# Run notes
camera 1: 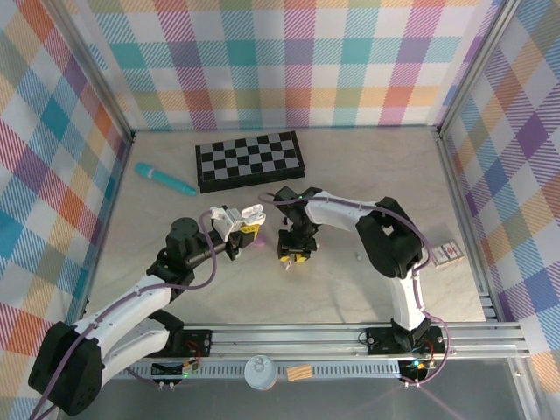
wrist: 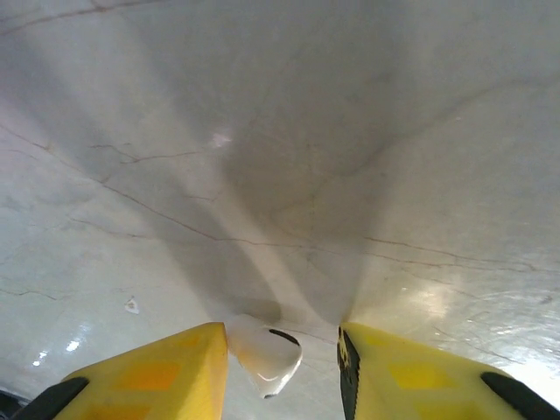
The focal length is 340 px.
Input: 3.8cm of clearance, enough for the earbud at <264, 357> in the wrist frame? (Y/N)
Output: Y.
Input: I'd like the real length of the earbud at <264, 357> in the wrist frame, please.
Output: 2.2cm.
